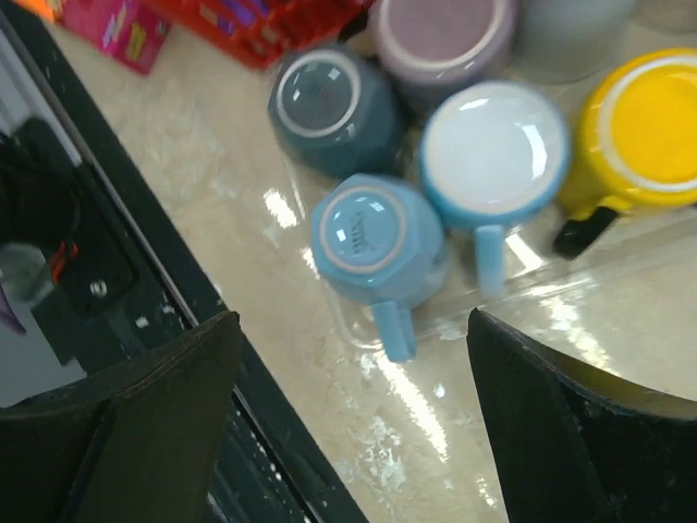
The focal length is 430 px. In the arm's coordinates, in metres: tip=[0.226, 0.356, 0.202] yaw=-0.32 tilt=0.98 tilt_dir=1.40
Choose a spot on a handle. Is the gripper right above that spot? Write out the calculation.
Handle: at (393, 318)
Going straight down, the gripper lands at: (394, 313)
Gap right in the image: about -0.001 m
Gap up in the image: about -0.003 m
Image right, in the arm's axes = (cos(yaw), sin(yaw)) = (cos(-0.32), sin(-0.32)) = (0.949, -0.315)
Image up, in the arm's axes = (-sin(yaw), cos(yaw)) = (0.315, 0.949)
Move = gap right * image right + gap up * image up = -0.001 * (0.949, -0.315) + (-0.003) * (0.315, 0.949) = (-0.002, -0.003) m
New position = tip + move = (0.226, 0.356) + (-0.002, -0.003) = (0.224, 0.353) m
Length of the move = sqrt((-0.002)^2 + (-0.003)^2) = 0.004 m
Lined up (within 0.02 m)? 0.004 < 0.02, so yes
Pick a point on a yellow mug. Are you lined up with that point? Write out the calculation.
Yellow mug: at (635, 144)
Going straight down, the gripper lands at: (394, 313)
Gap right in the image: about 0.128 m
Gap up in the image: about 0.088 m
Image right, in the arm's axes = (cos(yaw), sin(yaw)) = (cos(-0.32), sin(-0.32)) = (0.949, -0.315)
Image up, in the arm's axes = (-sin(yaw), cos(yaw)) = (0.315, 0.949)
Move = gap right * image right + gap up * image up = 0.128 * (0.949, -0.315) + 0.088 * (0.315, 0.949) = (0.149, 0.043) m
New position = tip + move = (0.226, 0.356) + (0.149, 0.043) = (0.375, 0.399) m
Length of the move = sqrt(0.149^2 + 0.043^2) = 0.155 m
Lined up (within 0.02 m)? 0.155 >= 0.02, so no
